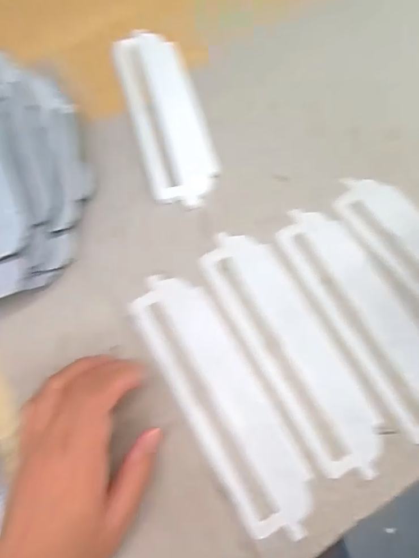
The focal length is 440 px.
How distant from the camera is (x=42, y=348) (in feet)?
1.05

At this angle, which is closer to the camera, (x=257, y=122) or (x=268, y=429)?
(x=268, y=429)

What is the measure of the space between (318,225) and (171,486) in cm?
21.8

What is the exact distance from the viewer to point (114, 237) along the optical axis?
0.34 m

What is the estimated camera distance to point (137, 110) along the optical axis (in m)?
0.38

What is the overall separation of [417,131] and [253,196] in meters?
0.15

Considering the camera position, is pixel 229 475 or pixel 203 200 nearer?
pixel 229 475

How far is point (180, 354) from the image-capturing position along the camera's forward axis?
0.31 m

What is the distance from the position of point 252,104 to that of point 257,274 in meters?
0.16

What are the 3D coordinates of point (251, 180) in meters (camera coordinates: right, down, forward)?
(0.035, -0.081, 0.361)

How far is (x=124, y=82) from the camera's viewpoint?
39.1 cm

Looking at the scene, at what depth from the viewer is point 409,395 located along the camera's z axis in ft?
0.99

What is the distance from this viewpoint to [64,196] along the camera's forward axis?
1.088ft

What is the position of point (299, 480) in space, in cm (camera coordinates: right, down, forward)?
(5.8, 13.0, 28.3)

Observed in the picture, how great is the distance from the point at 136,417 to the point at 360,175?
258 millimetres

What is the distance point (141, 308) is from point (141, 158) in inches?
5.00

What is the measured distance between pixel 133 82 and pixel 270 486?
0.34 meters

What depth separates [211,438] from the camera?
293 millimetres

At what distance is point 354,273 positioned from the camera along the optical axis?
33.3 cm

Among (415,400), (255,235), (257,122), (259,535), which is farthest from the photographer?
(257,122)

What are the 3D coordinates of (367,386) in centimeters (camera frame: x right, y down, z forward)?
(10.9, 7.4, 30.2)

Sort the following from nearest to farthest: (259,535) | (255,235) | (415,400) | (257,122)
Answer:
(259,535) < (415,400) < (255,235) < (257,122)

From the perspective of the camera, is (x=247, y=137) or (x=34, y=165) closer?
(x=34, y=165)
